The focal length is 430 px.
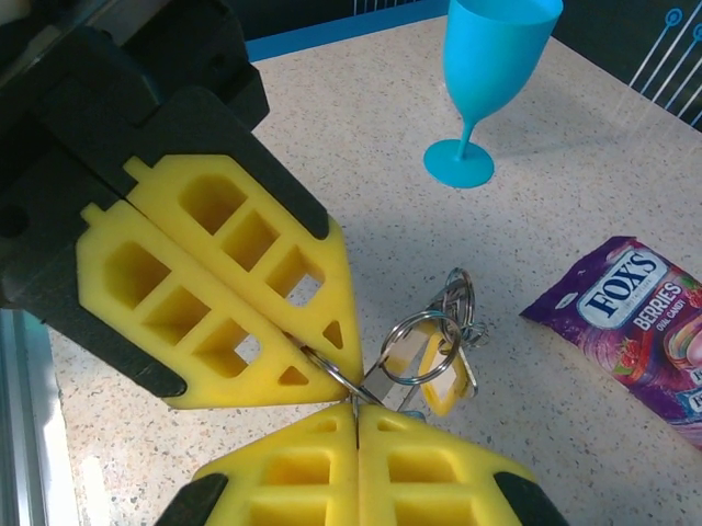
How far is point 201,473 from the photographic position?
0.065 m

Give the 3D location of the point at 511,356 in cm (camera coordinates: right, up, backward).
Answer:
(12.3, -6.9, -33.1)

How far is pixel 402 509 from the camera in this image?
5.8 cm

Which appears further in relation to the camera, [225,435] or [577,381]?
[577,381]

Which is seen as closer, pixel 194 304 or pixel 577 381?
pixel 194 304

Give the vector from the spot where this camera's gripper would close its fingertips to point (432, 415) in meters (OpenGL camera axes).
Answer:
(0.055, -0.070, -0.210)

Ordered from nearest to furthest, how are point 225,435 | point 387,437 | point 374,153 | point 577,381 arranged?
point 387,437
point 225,435
point 577,381
point 374,153

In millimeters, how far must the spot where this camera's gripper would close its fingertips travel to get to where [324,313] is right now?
26

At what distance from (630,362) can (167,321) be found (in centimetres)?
32.7

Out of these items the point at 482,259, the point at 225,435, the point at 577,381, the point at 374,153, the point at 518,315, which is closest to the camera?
the point at 225,435

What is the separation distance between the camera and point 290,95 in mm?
522

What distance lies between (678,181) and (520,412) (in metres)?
0.335

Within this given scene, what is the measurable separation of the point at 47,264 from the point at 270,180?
0.043 meters

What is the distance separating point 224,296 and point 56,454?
29.0cm

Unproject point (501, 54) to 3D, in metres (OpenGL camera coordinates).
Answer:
(0.110, 0.158, -0.315)

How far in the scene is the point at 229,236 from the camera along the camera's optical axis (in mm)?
86

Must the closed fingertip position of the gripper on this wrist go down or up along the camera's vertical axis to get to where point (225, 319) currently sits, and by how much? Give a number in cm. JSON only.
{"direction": "up", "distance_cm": 2.4}

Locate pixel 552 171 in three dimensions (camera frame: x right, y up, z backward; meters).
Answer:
(0.213, 0.102, -0.456)

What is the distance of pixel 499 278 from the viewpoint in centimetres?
37.3

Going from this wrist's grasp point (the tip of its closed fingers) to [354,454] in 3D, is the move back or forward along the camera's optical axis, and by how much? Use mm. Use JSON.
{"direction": "back", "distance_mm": 24}

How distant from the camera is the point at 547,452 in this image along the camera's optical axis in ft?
0.954

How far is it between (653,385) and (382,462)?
1.029ft

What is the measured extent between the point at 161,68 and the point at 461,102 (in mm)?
320

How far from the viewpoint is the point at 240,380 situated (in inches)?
3.43

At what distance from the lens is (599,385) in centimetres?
32.0

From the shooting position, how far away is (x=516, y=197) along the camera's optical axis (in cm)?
43.1

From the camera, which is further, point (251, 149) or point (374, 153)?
point (374, 153)
